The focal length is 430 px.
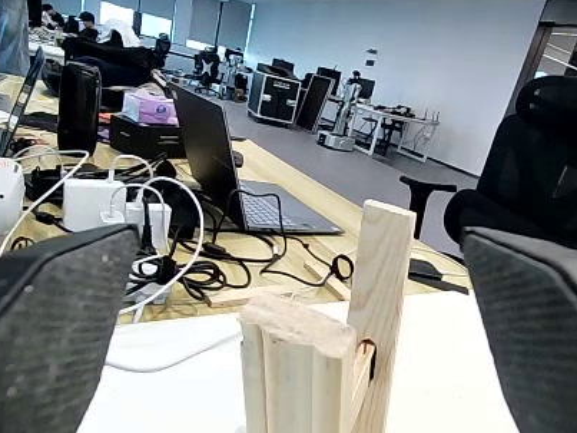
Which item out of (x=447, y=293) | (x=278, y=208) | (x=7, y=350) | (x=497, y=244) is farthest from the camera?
(x=278, y=208)

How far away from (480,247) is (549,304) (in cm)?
2.5

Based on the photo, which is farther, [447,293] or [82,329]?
[447,293]

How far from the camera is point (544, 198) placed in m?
1.33

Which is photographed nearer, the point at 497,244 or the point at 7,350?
the point at 7,350

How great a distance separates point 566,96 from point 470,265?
56.81 inches

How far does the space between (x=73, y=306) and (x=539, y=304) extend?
7.6cm

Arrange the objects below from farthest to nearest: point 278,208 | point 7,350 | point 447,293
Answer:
point 278,208
point 447,293
point 7,350

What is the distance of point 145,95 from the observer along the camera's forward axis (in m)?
1.20

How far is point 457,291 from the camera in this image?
75.5 centimetres

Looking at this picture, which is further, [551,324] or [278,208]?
[278,208]

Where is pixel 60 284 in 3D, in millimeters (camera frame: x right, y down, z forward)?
(-36, 11, 70)

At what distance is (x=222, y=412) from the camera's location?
1.278 feet

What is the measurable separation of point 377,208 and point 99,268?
0.499ft

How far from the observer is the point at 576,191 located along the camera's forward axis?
1257mm

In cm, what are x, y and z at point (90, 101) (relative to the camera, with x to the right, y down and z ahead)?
(-44.8, -26.1, 101.0)

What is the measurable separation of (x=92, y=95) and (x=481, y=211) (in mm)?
1208

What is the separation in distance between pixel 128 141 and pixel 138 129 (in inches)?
1.61

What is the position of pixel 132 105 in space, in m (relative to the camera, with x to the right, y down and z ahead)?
(-0.421, -0.300, 1.197)

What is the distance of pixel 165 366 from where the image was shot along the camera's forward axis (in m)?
0.43

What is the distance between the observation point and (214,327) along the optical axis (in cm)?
50.7

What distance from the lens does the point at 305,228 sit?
882 millimetres

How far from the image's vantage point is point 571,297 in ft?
0.20
